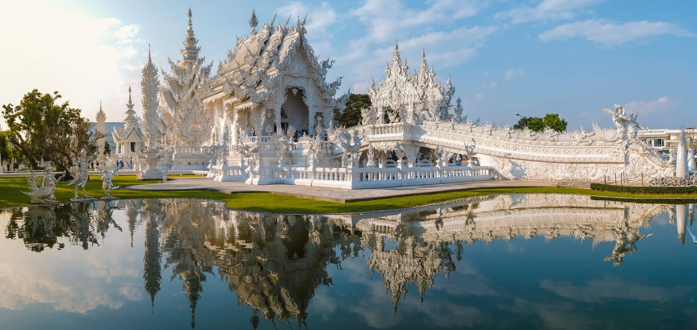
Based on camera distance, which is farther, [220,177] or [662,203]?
[220,177]

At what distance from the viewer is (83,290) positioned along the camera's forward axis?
4.66m

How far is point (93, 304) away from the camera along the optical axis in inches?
170

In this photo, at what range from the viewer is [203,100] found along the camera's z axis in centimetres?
3416

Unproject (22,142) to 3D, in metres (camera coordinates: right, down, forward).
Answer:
(-22.21, -1.56, 29.95)

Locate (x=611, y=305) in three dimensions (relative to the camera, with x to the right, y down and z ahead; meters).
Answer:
(2.47, 1.32, 4.13)

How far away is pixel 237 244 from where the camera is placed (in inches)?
256

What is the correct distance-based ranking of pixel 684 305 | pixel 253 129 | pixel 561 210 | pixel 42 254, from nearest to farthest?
pixel 684 305 < pixel 42 254 < pixel 561 210 < pixel 253 129

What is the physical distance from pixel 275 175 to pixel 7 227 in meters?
10.4

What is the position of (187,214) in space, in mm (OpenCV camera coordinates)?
(-3553, 1104, 9734)

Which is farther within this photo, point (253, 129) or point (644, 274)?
point (253, 129)

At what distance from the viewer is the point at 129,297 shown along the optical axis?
4.49 metres

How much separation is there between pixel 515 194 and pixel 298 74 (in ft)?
60.3

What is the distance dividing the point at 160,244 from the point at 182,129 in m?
28.4

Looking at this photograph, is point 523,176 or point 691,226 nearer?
point 691,226

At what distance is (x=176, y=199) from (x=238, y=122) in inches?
679

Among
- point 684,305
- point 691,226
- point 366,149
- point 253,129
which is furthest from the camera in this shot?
point 253,129

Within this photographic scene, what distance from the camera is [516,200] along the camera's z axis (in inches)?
484

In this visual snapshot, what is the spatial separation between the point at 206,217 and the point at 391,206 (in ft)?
13.8

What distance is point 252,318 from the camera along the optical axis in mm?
4000

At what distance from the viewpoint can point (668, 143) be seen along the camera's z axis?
6481cm

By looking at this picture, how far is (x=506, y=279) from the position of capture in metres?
4.95

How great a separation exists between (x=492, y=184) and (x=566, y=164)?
476 cm
